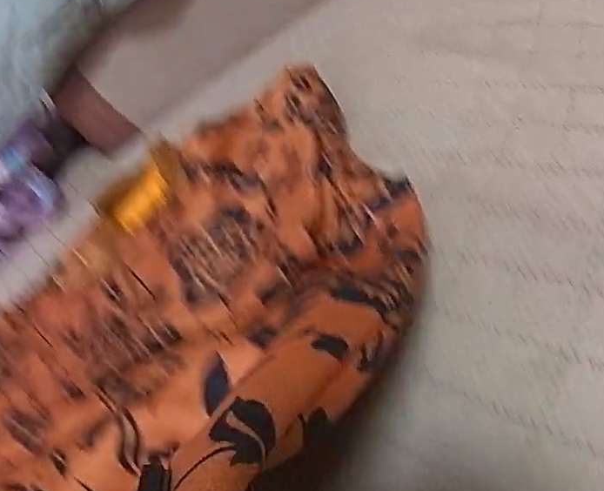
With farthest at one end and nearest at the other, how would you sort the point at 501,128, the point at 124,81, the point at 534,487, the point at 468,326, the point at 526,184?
the point at 124,81 → the point at 501,128 → the point at 526,184 → the point at 468,326 → the point at 534,487

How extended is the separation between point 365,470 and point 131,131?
2.087ft

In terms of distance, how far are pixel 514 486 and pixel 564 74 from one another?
236 millimetres

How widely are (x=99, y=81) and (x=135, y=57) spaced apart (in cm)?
6.4

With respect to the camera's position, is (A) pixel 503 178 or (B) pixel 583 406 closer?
(B) pixel 583 406

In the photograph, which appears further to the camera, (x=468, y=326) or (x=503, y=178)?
(x=503, y=178)

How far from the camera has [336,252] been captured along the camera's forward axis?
0.289 meters

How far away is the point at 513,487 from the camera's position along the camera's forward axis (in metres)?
0.177

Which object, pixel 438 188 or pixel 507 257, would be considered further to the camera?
pixel 438 188

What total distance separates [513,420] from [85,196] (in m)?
0.616

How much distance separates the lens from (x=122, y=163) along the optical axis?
663mm

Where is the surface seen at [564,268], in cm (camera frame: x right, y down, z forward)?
(11.9, 0.6, 22.1)

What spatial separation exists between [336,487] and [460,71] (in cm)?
27.7

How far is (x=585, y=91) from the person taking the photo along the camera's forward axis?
0.271m

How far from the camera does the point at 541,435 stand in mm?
183

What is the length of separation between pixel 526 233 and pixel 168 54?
56.0cm

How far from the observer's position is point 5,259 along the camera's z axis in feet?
2.397

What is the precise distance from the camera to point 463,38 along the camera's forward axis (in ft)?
1.216

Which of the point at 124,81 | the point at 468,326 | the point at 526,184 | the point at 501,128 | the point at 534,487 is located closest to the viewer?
the point at 534,487

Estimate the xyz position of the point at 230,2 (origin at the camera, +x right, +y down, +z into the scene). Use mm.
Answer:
(-75, -310, 626)

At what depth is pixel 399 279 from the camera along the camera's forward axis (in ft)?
0.826

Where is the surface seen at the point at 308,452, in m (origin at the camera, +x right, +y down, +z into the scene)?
(0.005, 0.097, 0.241)

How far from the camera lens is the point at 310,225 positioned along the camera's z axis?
0.983 ft
